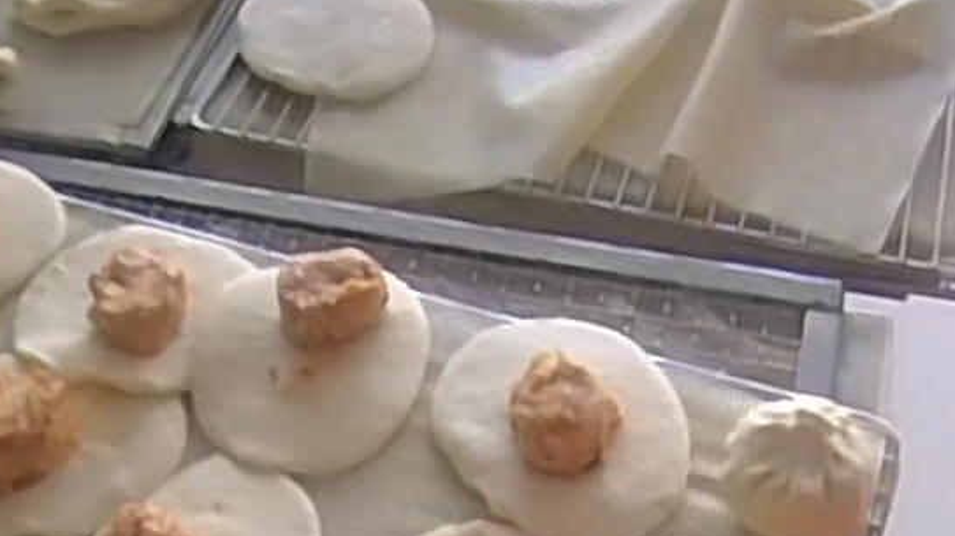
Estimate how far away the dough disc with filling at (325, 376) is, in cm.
52.7
